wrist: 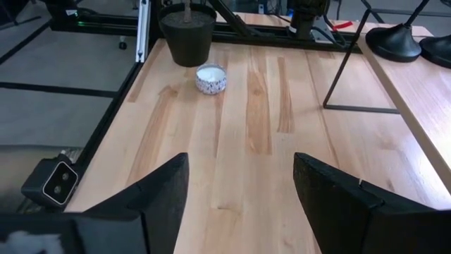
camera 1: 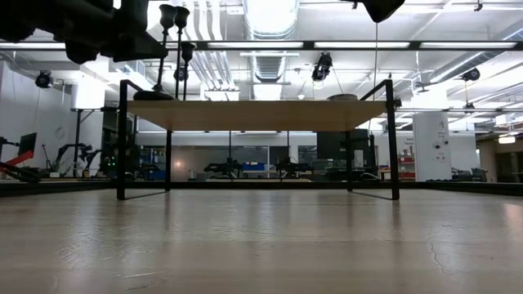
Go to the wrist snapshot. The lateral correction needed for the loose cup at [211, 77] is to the left.
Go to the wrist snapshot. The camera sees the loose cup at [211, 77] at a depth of 17.0 in.
